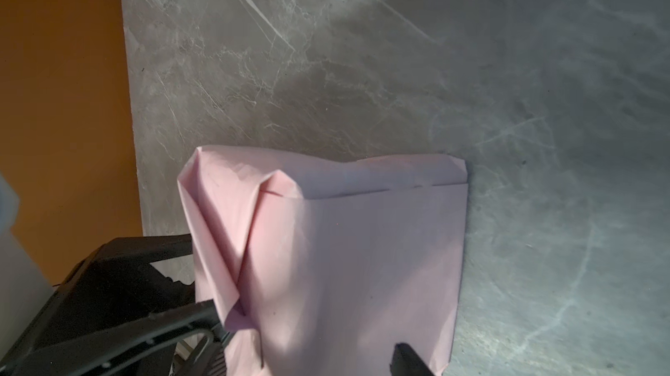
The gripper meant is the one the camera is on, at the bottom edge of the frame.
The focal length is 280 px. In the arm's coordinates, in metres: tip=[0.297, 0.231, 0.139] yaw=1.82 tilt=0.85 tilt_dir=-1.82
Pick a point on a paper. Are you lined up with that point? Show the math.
Paper: at (371, 259)
Going straight down, the gripper lands at: (305, 357)
Error right in the image ≈ 0.008 m
Error up in the image ≈ 0.028 m
Image right, in the arm's axes = (cos(yaw), sin(yaw)) = (cos(1.82), sin(1.82)) = (-0.247, 0.969)
Image up, in the arm's axes = (-sin(yaw), cos(yaw)) = (-0.969, -0.247)
Move = error right × image right + error up × image up = 0.008 × (-0.247, 0.969) + 0.028 × (-0.969, -0.247) = (-0.029, 0.001) m
Goal = tip + move = (0.297, 0.231) + (-0.029, 0.001) = (0.268, 0.232) m
Length of the move = √((-0.029)² + 0.001²) = 0.029 m
Lined up (within 0.02 m)? 0.029 ≥ 0.02, so no
